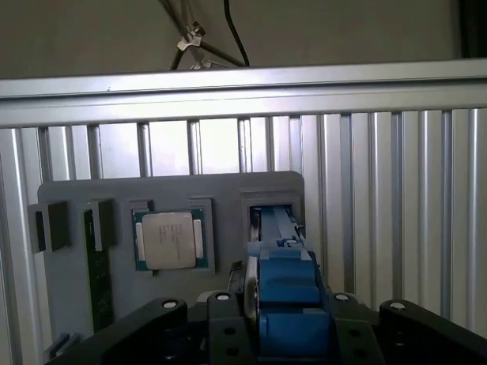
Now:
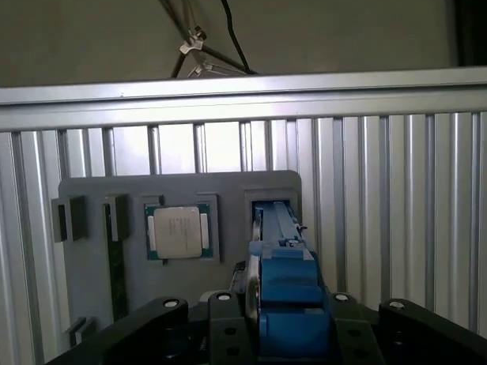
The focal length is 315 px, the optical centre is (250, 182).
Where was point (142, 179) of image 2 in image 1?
[129, 182]
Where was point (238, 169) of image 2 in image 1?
[236, 170]
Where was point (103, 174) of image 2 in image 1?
[88, 177]
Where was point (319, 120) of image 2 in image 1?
[325, 116]
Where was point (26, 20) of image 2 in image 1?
[20, 19]
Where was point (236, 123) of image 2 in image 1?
[234, 120]
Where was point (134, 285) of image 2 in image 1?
[122, 298]
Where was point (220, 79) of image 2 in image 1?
[216, 71]
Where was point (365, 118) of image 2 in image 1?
[376, 114]
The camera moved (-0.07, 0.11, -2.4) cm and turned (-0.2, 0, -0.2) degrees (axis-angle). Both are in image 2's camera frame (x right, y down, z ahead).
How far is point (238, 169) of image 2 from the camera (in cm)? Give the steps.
Same point in image 1: (236, 170)
Lens distortion: small
With the camera's turn undone = (236, 170) rotated by (0.2, 0, 0.2) degrees = (236, 169)
Shift in x = 236 − 238 = -2 px, too small to triangulate
Depth by eye ≈ 26.8 cm
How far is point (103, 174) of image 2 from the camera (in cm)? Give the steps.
Same point in image 1: (88, 177)
Lens distortion: small
With the camera's turn undone = (88, 177) rotated by (0.2, 0, 0.2) degrees = (88, 175)
Shift in x = 88 − 103 = -15 px
Pixels from centre = 88 − 250 = -162 px
Depth = (focal length × move right − pixels from centre × move ahead) / shift = (315 × (-0.07) − (-162) × (-2.4)) / (-15) = (-22.05 − 388.8) / (-15) = -410.85 / (-15) = 27.4 cm
